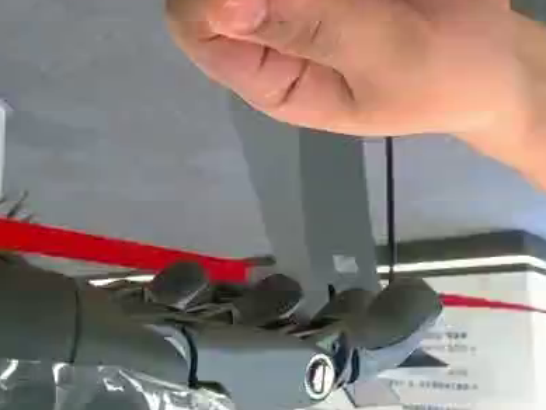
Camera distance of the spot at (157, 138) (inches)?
About 115.5 in from the camera.
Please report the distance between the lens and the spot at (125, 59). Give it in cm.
216.6 cm from the camera.
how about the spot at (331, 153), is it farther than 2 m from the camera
nope
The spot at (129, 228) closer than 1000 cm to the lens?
yep
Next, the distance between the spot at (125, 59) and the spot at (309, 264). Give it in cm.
They're about 144.1 cm apart.
